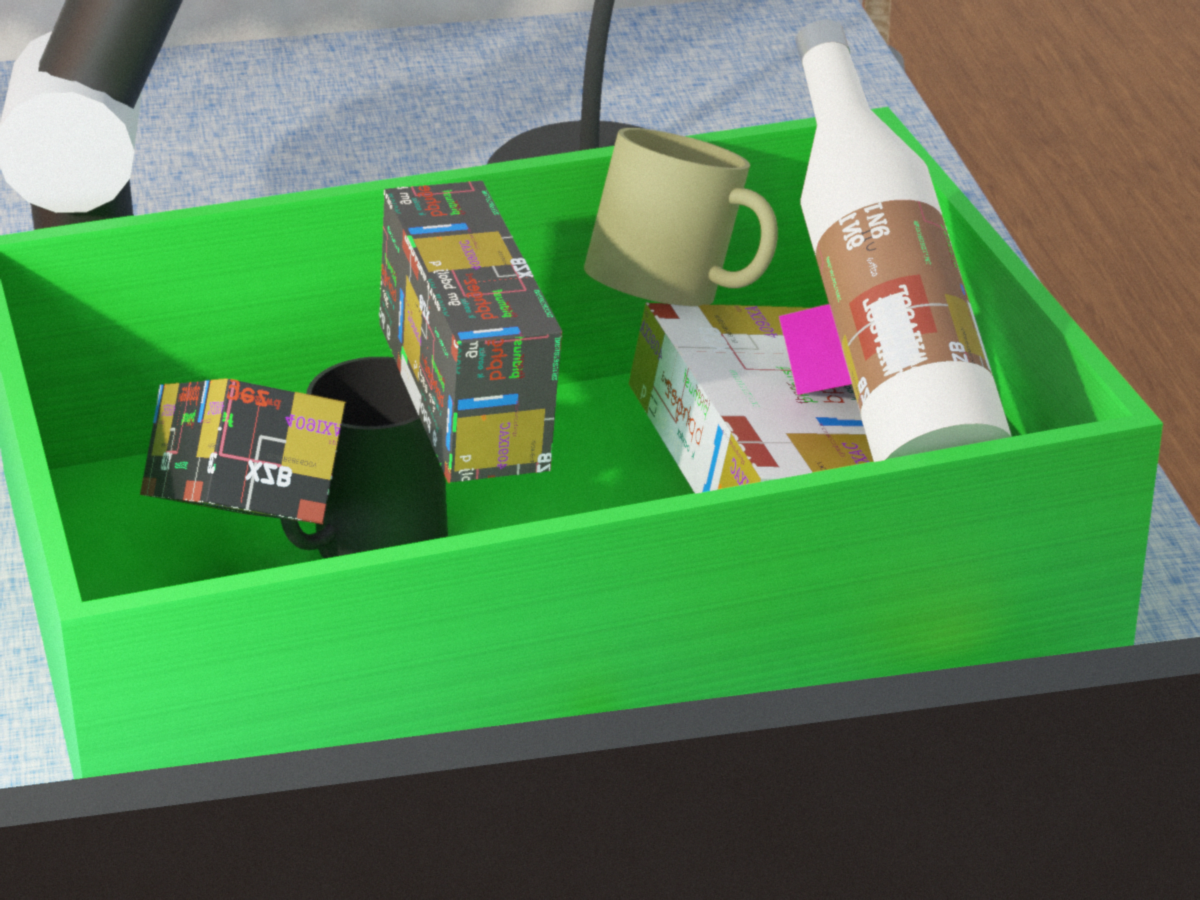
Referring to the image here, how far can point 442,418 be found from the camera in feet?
5.175

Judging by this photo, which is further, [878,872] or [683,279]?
[683,279]

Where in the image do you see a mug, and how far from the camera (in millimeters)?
(376, 466), 1637 millimeters

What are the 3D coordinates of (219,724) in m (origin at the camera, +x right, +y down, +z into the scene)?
(-0.197, 0.142, 1.436)

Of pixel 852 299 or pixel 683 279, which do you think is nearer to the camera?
pixel 852 299

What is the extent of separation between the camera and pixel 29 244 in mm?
1690

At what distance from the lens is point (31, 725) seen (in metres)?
1.571

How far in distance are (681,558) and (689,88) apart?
845 mm

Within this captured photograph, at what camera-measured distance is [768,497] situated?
146.3 cm

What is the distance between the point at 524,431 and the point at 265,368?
27.6 cm

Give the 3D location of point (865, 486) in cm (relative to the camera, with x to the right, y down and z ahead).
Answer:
(14.1, 1.9, 147.8)

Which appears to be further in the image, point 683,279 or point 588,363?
point 588,363

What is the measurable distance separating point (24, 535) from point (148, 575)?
8.8cm

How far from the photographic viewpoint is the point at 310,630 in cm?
142.0

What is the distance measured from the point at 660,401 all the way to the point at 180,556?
1.013ft

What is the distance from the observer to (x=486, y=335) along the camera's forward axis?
5.031 ft

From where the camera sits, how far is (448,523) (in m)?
1.729

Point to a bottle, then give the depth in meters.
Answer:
(890, 271), 1.546 meters

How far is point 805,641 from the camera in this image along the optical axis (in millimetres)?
1525
